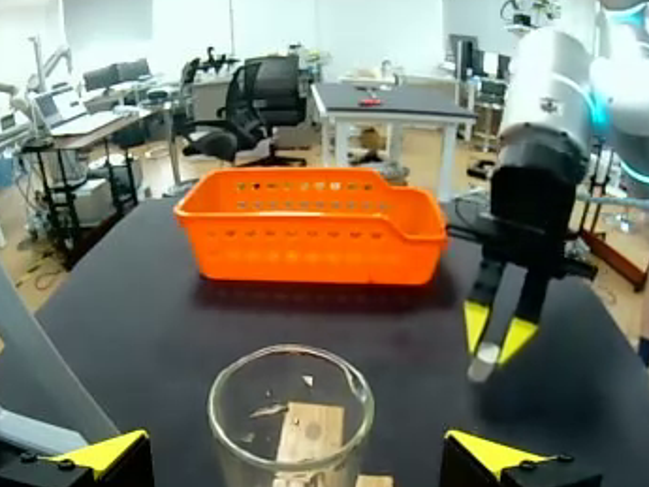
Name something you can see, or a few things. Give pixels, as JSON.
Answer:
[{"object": "test tube", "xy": [290, 482]}]

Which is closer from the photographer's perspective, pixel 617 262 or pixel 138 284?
pixel 138 284

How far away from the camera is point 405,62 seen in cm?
473.0

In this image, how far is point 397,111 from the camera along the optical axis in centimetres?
162.8

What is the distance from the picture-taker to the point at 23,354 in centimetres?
16.5

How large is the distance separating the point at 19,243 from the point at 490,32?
564.3cm

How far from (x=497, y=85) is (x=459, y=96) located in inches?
26.13

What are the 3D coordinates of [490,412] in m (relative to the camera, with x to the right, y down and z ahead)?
(0.137, 0.132, 0.283)

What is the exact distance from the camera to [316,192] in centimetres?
52.5

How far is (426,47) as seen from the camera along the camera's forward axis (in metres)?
4.646

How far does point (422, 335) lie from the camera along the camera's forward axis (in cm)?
36.9

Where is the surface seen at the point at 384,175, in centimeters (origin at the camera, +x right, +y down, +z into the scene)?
(34.1, -38.5, 222.5)

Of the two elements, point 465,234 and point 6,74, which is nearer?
point 465,234

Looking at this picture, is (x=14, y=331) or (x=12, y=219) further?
(x=12, y=219)

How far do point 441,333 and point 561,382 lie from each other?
13.0cm

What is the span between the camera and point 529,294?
0.285 meters

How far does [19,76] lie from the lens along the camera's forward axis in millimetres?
3932

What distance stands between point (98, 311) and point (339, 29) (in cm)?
500.8
